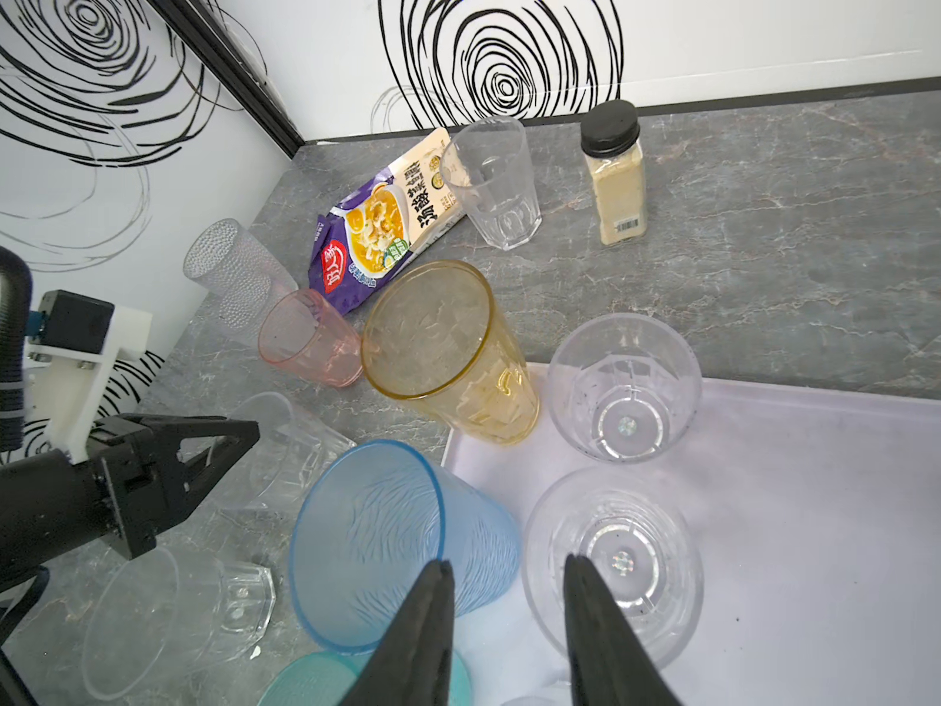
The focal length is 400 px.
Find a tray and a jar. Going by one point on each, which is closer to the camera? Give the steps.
Tray: pixel (884, 520), depth ~ 22.5 cm
Jar: pixel (610, 123), depth ~ 28.6 cm
Compare the depths: 22.5 < 28.6
Closer to the camera: tray
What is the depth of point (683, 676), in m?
0.228
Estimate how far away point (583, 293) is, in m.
0.362
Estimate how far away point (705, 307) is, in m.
0.317
